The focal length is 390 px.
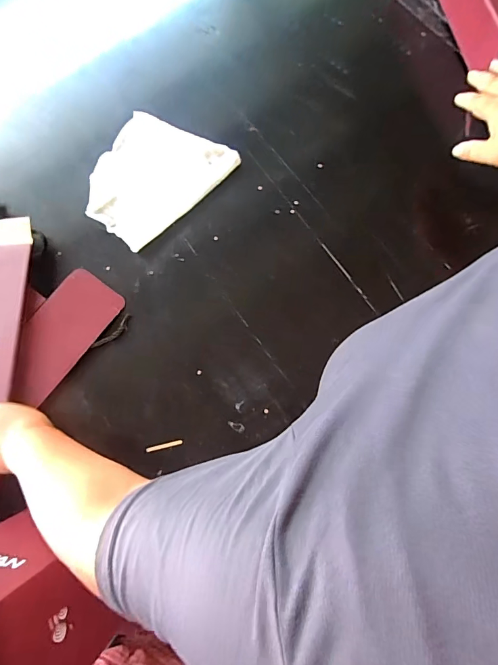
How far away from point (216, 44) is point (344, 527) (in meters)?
0.87

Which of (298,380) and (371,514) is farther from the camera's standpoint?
(298,380)

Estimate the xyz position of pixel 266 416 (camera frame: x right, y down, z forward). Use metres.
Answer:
(0.025, 0.117, 0.535)

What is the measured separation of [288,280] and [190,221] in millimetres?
188

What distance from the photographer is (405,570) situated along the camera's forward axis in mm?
130

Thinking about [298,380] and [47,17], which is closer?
[298,380]

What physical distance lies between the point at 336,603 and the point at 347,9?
894 mm

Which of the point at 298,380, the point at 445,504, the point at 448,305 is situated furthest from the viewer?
the point at 298,380

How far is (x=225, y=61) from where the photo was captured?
2.412ft

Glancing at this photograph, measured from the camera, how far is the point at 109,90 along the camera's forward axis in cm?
76.2

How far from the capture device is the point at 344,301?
22.44 inches

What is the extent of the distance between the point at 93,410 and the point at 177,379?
0.414 ft

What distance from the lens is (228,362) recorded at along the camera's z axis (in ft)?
1.84

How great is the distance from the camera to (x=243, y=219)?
2.024 feet

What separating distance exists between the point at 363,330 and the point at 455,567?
23.7cm

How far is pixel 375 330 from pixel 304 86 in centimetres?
52.8

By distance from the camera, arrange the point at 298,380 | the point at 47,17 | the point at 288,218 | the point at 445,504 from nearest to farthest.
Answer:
1. the point at 445,504
2. the point at 298,380
3. the point at 288,218
4. the point at 47,17

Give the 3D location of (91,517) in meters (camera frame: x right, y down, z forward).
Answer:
(-0.125, 0.147, 0.306)

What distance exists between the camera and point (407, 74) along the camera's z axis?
67.2 centimetres

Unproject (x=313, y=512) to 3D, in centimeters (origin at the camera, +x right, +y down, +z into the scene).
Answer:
(2.7, 7.7, 16.4)

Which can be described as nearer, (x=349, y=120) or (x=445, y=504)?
(x=445, y=504)

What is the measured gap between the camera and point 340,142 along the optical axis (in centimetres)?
63.7

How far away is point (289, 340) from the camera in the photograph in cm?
56.3
